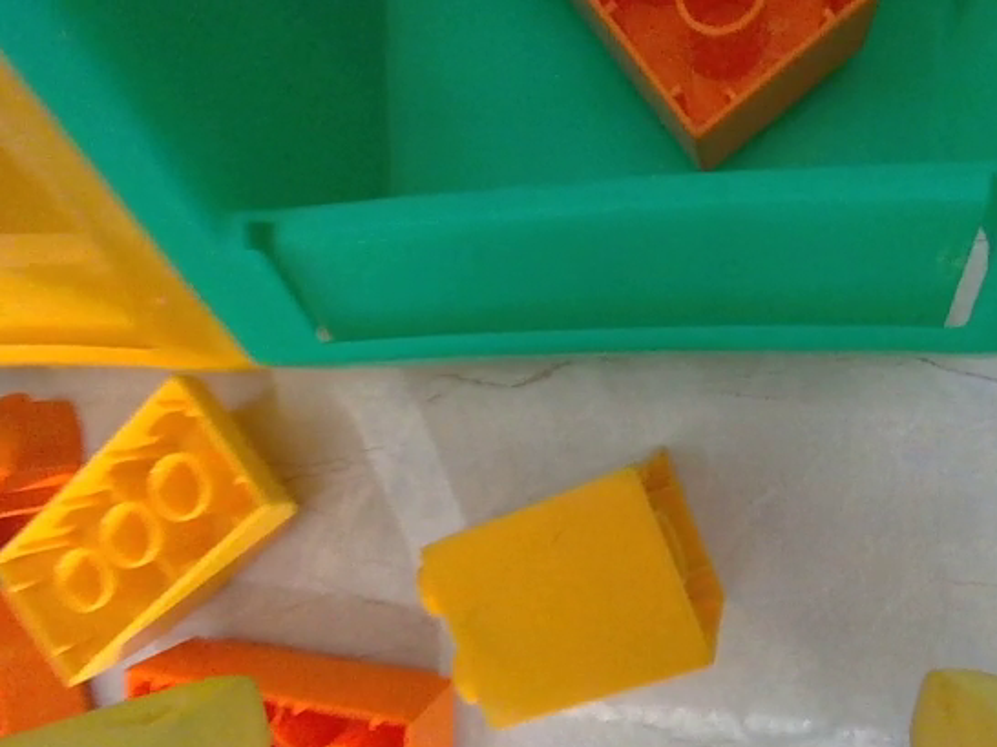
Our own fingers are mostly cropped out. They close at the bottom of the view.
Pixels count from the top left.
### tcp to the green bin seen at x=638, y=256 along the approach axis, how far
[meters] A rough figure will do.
The fingertips would draw level with the green bin seen at x=638, y=256 after a forward move of 0.02 meters.

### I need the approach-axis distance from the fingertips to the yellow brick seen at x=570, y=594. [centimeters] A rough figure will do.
The forward distance from the fingertips along the gripper's pointing direction to the yellow brick seen at x=570, y=594 is 2 centimeters.

